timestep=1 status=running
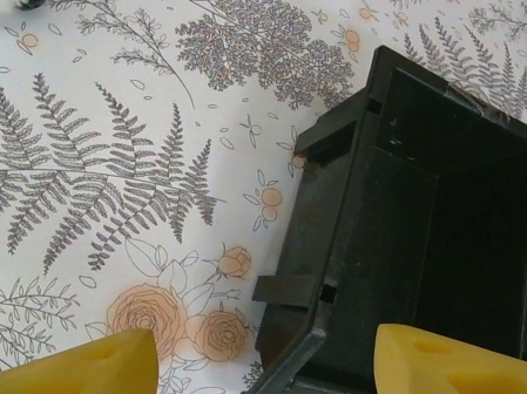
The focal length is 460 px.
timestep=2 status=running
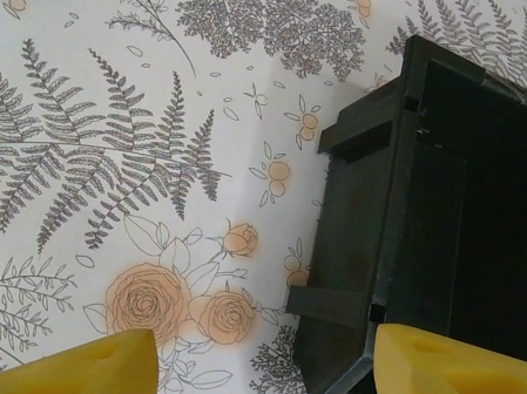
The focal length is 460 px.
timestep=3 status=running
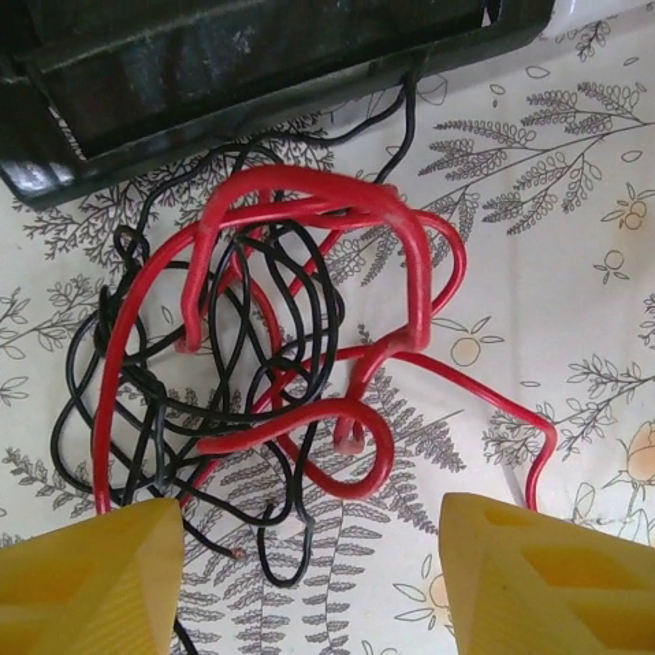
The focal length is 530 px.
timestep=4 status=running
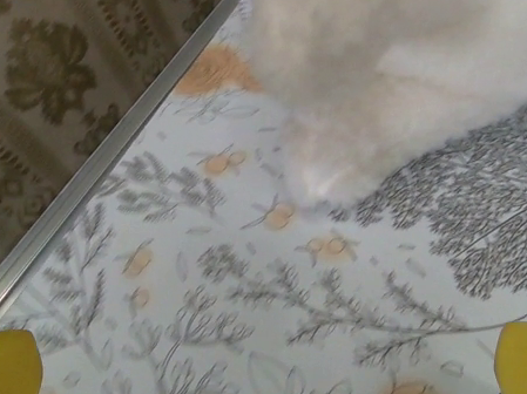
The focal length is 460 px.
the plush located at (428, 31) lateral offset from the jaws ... 5.4 centimeters right
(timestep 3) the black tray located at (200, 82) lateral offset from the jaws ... 2.1 centimeters left
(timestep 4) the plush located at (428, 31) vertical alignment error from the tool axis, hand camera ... 5.2 centimeters up
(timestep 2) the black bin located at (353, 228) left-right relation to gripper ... right
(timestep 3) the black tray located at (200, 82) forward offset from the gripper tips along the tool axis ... 4.4 centimeters
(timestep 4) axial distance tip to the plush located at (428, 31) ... 8.5 centimeters
